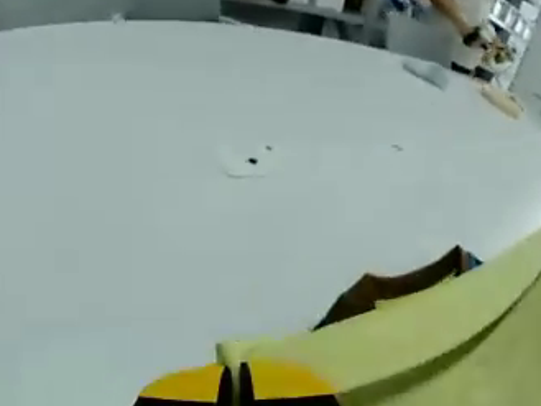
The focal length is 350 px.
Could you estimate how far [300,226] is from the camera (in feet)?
0.924

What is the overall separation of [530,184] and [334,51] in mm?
552

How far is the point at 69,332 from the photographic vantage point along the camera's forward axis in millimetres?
163

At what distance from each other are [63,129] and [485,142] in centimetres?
73.5

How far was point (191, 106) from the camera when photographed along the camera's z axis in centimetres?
39.6

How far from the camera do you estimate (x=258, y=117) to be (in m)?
0.411

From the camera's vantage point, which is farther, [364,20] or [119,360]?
[364,20]

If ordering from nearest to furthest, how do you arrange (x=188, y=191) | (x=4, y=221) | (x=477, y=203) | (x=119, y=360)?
1. (x=119, y=360)
2. (x=4, y=221)
3. (x=188, y=191)
4. (x=477, y=203)

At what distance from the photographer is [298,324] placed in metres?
0.210

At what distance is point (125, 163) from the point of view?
287mm

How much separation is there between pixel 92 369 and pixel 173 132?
0.818 ft

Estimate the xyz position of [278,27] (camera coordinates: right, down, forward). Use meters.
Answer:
(0.083, -1.319, 2.391)

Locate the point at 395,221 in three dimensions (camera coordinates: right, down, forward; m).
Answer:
(0.121, 0.017, 0.321)

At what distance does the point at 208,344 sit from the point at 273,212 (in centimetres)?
13.0

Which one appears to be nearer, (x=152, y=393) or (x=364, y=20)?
(x=152, y=393)

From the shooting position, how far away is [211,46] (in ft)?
2.001

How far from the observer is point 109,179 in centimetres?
26.6

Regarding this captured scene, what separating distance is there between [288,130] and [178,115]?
12.8 centimetres

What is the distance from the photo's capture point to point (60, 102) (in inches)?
13.46

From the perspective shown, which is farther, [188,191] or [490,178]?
[490,178]

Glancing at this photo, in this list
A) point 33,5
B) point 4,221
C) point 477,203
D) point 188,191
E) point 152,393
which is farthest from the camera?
point 33,5

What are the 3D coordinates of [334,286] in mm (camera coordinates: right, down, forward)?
(46, 59, 241)

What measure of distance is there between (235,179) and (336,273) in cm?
12.1
